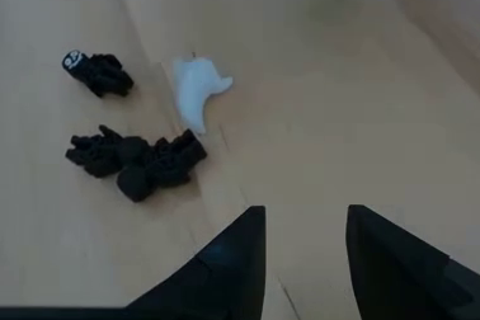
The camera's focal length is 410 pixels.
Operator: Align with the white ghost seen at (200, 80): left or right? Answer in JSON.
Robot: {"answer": "left"}
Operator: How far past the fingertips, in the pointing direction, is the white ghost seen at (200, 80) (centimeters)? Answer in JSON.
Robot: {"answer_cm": 8}
